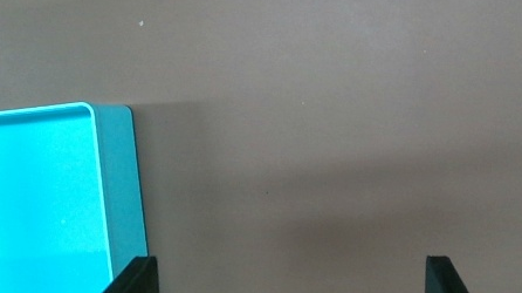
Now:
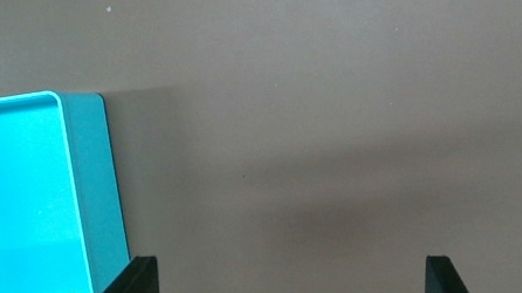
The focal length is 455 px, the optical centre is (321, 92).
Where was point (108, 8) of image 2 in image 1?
[140, 23]
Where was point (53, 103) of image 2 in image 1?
[85, 114]
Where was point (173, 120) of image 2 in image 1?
[200, 134]
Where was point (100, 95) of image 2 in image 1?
[129, 107]
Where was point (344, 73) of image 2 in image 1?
[371, 93]
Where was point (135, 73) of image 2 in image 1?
[164, 86]
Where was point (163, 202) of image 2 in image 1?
[186, 215]
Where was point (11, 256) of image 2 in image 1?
[34, 263]
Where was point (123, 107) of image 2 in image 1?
[151, 120]
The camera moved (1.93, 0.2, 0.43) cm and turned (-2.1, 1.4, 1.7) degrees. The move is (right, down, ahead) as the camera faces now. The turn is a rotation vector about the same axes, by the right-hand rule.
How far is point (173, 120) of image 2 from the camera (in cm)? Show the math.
In image 1: (200, 134)
Lens distortion: small
Without the rotation = (200, 134) rotated by (2.1, -1.4, -1.7) degrees = (189, 121)
Parallax in x = 189 - 173 = 16 px
Pixels from centre = 189 - 321 = -132 px
Depth = (focal length * move right - pixels from centre * move ahead) / parallax = (455 * 1.93 - (-132) * 0.43) / 16 = (878.15 - (-56.76)) / 16 = 934.91 / 16 = 58.4 cm
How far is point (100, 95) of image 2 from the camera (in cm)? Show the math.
In image 1: (129, 107)
Lens distortion: small
Without the rotation = (129, 107) rotated by (2.1, -1.4, -1.7) degrees = (116, 96)
Parallax in x = 116 - 100 = 16 px
Pixels from centre = 116 - 321 = -205 px
Depth = (focal length * move right - pixels from centre * move ahead) / parallax = (455 * 1.93 - (-205) * 0.43) / 16 = (878.15 - (-88.15)) / 16 = 966.3 / 16 = 60.4 cm
